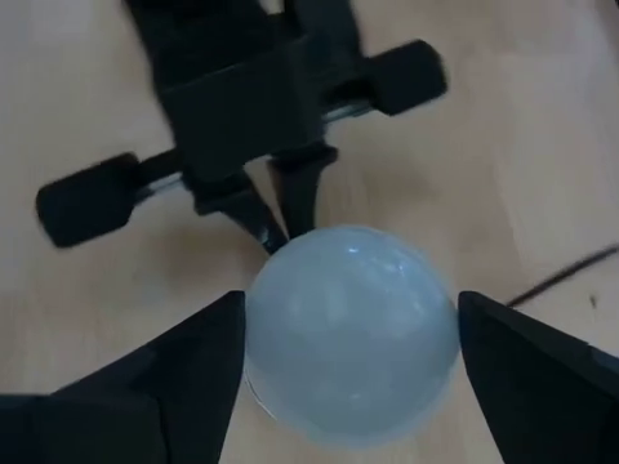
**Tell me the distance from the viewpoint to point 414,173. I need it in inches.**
Roughly 10.4 inches.

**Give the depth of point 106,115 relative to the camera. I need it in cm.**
27.6 centimetres or so.

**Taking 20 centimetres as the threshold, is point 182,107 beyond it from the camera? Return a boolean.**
false

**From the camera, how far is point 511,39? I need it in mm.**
Close to 289 millimetres.

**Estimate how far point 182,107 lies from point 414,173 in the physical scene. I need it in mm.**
Around 178 millimetres.

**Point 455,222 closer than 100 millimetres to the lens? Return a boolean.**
false

